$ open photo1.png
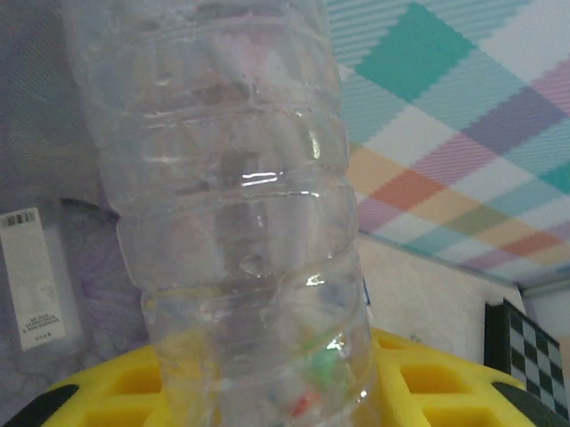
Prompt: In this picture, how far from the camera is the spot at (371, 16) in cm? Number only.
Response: 32.6

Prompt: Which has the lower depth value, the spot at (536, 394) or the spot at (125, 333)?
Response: spot at (125, 333)

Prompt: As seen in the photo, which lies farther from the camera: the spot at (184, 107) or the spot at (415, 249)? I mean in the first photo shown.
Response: spot at (415, 249)

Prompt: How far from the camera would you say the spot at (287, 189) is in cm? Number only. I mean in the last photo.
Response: 7.0

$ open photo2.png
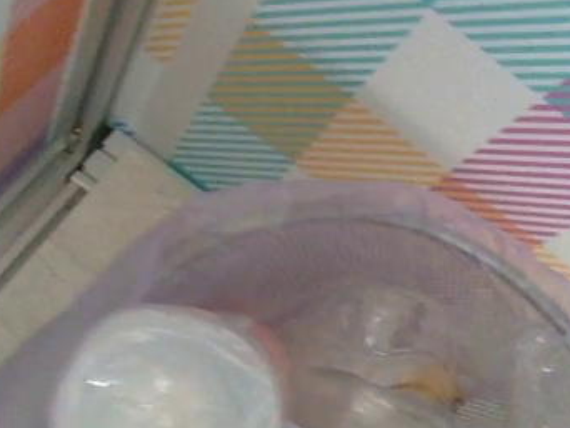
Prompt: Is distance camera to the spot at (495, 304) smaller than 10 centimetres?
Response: no

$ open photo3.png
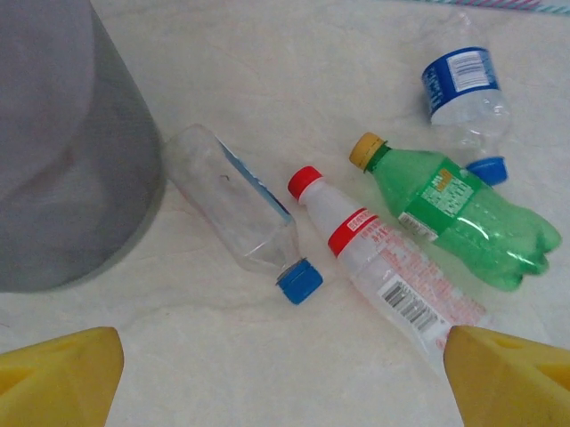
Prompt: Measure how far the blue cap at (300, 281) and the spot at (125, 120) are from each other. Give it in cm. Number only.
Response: 16.8

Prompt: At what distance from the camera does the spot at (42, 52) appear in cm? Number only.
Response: 15.1

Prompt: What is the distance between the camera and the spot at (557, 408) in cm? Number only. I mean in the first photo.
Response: 64.9

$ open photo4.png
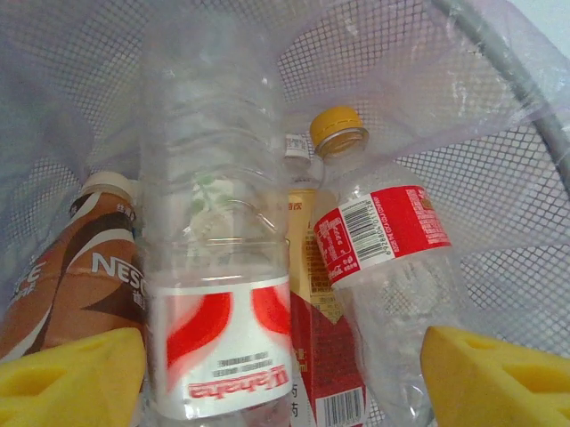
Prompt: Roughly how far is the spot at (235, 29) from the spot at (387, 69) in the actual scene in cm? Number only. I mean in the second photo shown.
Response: 10.9

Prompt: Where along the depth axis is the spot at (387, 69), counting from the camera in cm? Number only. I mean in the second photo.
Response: 43.5

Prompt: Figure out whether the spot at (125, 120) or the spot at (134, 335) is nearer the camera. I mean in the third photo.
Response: spot at (125, 120)

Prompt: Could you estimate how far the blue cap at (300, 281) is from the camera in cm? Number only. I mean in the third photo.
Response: 25.5

